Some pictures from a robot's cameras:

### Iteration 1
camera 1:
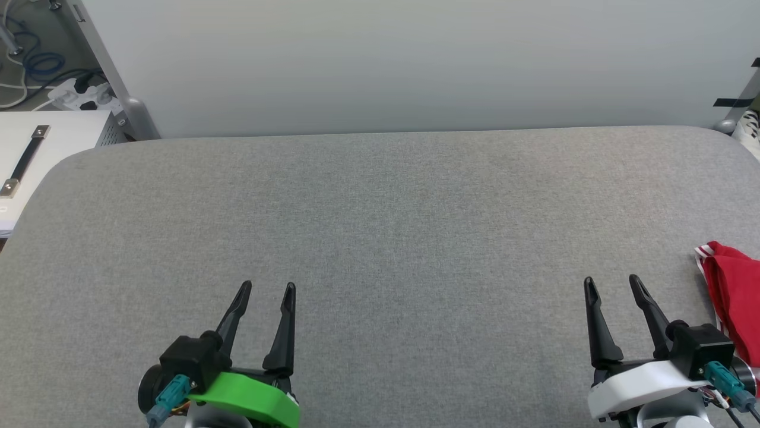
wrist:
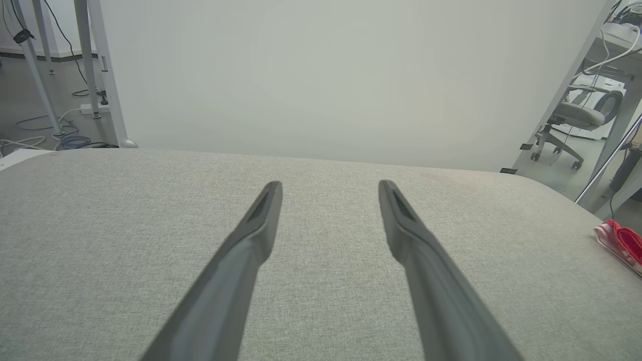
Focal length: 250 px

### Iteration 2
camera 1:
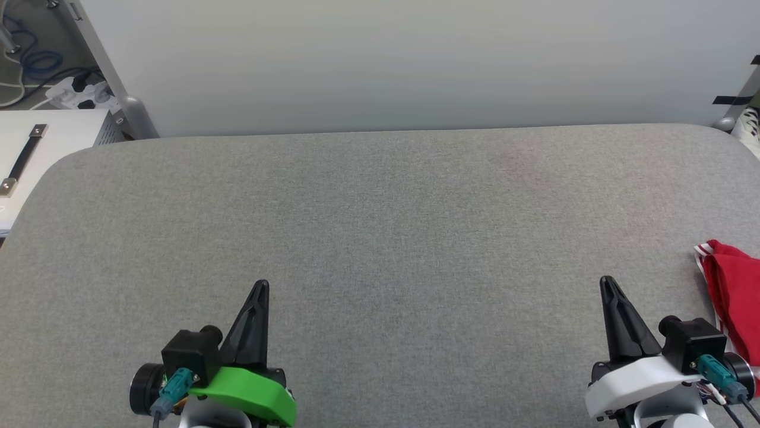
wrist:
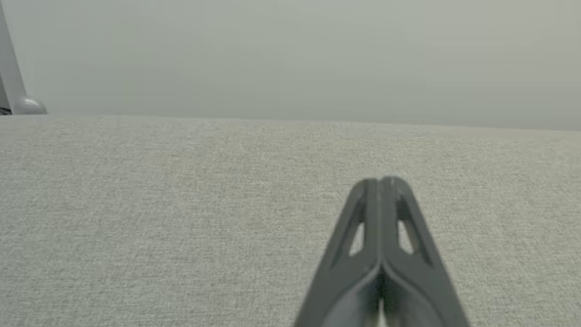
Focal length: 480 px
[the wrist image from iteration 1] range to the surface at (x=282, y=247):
10 inches
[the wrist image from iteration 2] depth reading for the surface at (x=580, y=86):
26 inches
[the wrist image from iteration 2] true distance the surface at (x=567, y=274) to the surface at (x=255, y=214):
8 inches
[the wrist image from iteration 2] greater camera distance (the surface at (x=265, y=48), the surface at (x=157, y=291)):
The surface at (x=265, y=48)
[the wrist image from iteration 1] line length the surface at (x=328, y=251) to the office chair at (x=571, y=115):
99 inches
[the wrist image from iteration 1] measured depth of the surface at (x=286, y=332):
8 inches
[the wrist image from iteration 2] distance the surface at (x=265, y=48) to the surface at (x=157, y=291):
18 inches
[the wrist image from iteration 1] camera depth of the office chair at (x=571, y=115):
71 inches
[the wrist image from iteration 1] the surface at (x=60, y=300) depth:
7 inches
